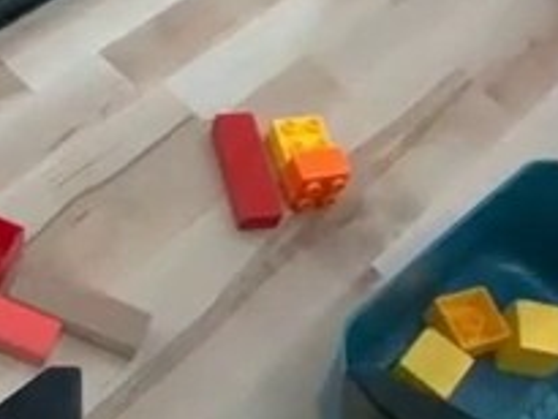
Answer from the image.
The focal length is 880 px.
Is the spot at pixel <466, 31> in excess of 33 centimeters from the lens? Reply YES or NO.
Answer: YES.
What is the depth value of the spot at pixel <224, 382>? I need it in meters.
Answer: 0.471 meters.
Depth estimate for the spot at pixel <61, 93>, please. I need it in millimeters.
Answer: 544 millimeters.
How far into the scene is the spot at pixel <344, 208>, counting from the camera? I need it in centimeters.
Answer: 55.5 centimeters.
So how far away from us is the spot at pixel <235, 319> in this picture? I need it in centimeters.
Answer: 49.3 centimeters.
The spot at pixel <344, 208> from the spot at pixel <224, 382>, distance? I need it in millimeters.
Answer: 142 millimeters.
